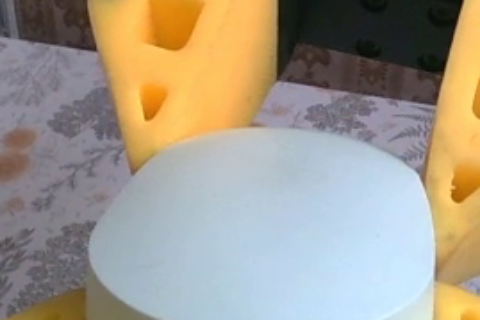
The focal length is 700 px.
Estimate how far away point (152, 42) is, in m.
0.122
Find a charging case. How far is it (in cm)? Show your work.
Pixel: (261, 260)
Edges: (88, 314), (430, 314)
Size in the image = 430 - 88 = 342 px
Real size: about 3.5 cm
Distance from the camera = focal length * real size / size in the image = 700 * 3.5 / 342 = 7.2 cm
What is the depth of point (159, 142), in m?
0.107
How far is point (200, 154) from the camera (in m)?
0.095
